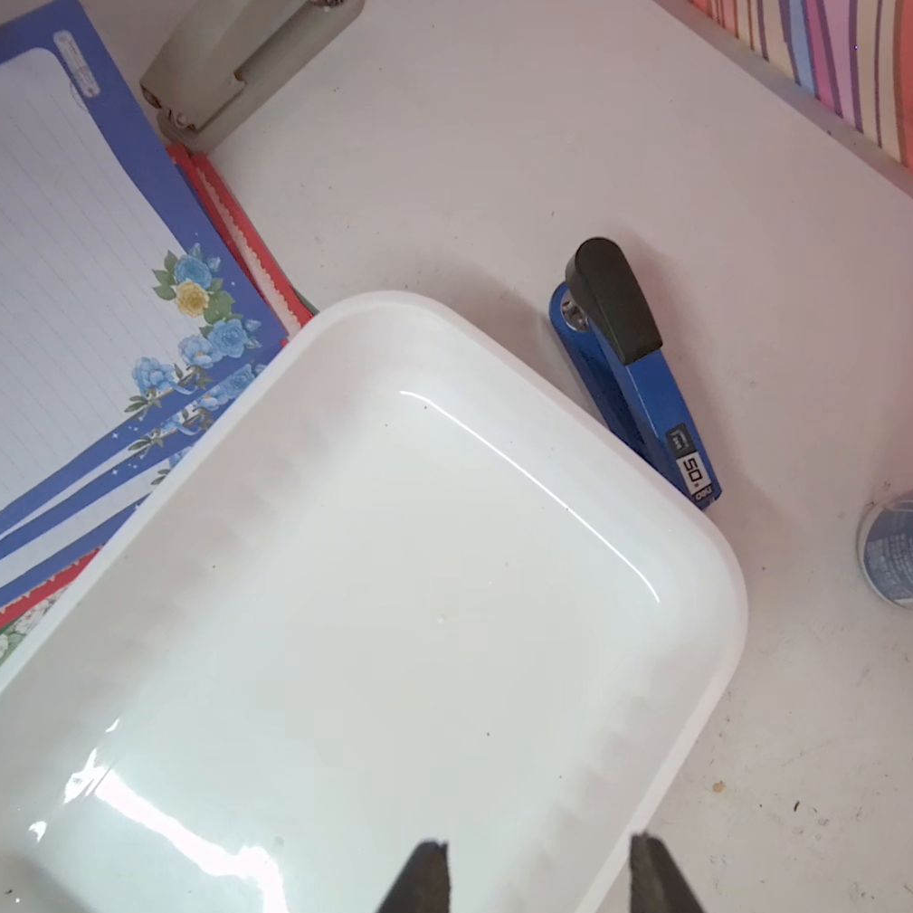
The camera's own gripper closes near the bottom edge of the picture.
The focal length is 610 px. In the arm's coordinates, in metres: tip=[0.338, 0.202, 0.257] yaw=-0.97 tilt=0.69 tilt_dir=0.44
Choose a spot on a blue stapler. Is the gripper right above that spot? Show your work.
Blue stapler: at (602, 318)
Spot straight below the gripper: (488, 727)
Offset right in the image ~ 0.051 m
Offset up in the image ~ 0.198 m
Image right, in the arm's axes = (cos(yaw), sin(yaw)) = (cos(-0.97), sin(-0.97)) = (0.565, -0.825)
Image up, in the arm's axes = (-sin(yaw), cos(yaw)) = (0.825, 0.565)
Move = offset right * image right + offset up * image up = 0.051 * (0.565, -0.825) + 0.198 * (0.825, 0.565) = (0.192, 0.070) m
Goal = tip + move = (0.338, 0.202) + (0.192, 0.070) = (0.530, 0.272) m
Length of the move = sqrt(0.192**2 + 0.070**2) = 0.204 m
Lined up (within 0.02 m)? 0.204 >= 0.02, so no
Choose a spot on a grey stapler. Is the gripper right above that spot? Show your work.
Grey stapler: at (252, 33)
Spot straight below the gripper: (488, 727)
Offset right in the image ~ -0.150 m
Offset up in the image ~ 0.363 m
Image right, in the arm's axes = (cos(yaw), sin(yaw)) = (cos(-0.97), sin(-0.97)) = (0.565, -0.825)
Image up, in the arm's axes = (-sin(yaw), cos(yaw)) = (0.825, 0.565)
Move = offset right * image right + offset up * image up = -0.150 * (0.565, -0.825) + 0.363 * (0.825, 0.565) = (0.215, 0.329) m
Goal = tip + move = (0.338, 0.202) + (0.215, 0.329) = (0.553, 0.531) m
Length of the move = sqrt(0.215**2 + 0.329**2) = 0.393 m
Lined up (within 0.02 m)? 0.393 >= 0.02, so no
